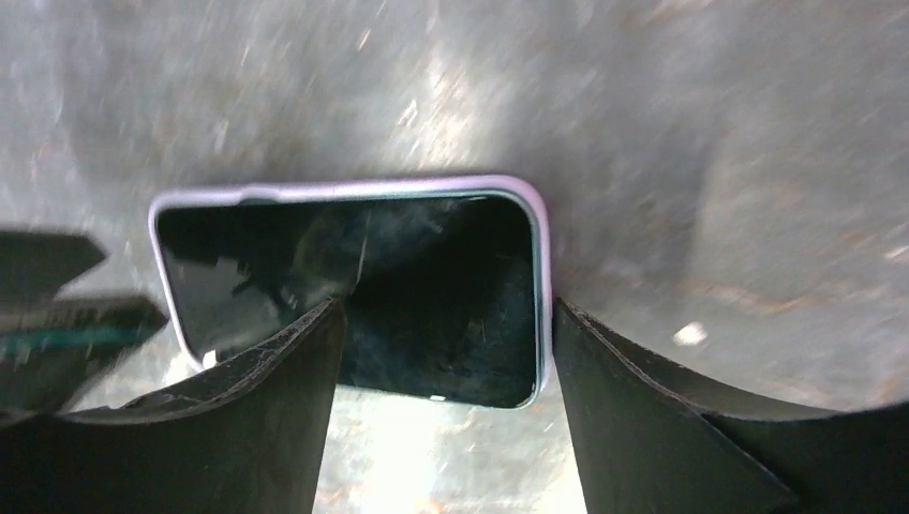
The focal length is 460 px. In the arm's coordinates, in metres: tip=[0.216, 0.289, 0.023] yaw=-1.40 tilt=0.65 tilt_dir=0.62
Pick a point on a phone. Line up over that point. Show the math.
Phone: pixel (425, 248)
Going straight down, the gripper lands at: (452, 305)
Offset right in the image: about -0.009 m
Offset up in the image: about 0.019 m
Image right, in the arm's axes = (cos(yaw), sin(yaw)) = (cos(-1.40), sin(-1.40)) = (0.170, -0.985)
Image up, in the arm's axes = (-sin(yaw), cos(yaw)) = (0.985, 0.170)
Move = offset right * image right + offset up * image up = -0.009 * (0.170, -0.985) + 0.019 * (0.985, 0.170) = (0.017, 0.012) m
Goal = tip + move = (0.216, 0.289) + (0.017, 0.012) = (0.233, 0.301) m
Distance to move = sqrt(0.017^2 + 0.012^2) = 0.021 m
Lined up before moving (within 0.02 m)? 0.021 >= 0.02, so no
